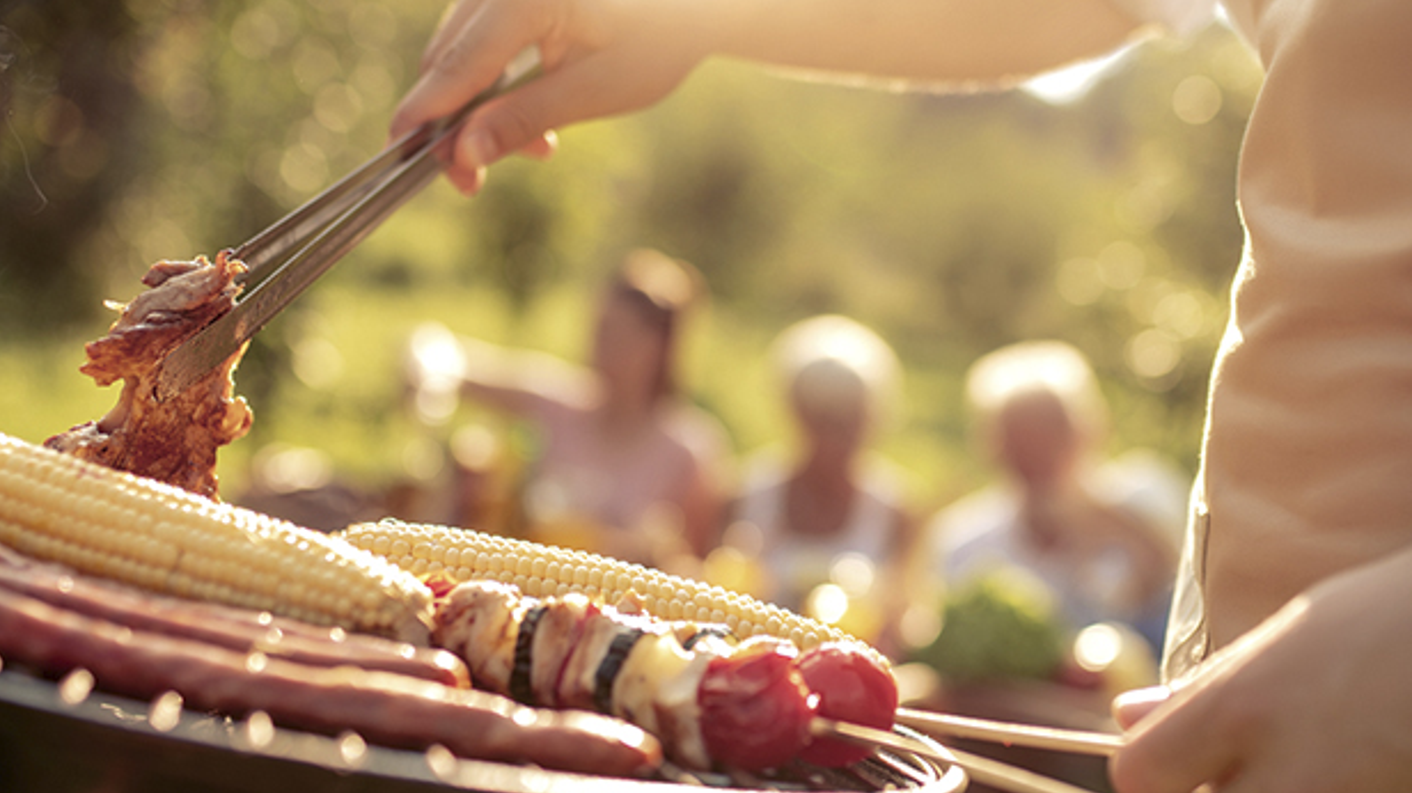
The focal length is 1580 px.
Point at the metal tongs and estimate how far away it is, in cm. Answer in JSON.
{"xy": [324, 232], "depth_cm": 59.4}
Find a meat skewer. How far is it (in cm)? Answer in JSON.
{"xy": [665, 674], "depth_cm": 48.9}
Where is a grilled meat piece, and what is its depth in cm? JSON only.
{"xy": [138, 363], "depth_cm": 59.1}
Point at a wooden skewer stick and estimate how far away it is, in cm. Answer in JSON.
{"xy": [1032, 789], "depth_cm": 40.1}
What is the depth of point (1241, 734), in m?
0.409
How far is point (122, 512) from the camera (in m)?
0.524
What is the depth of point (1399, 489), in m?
0.487
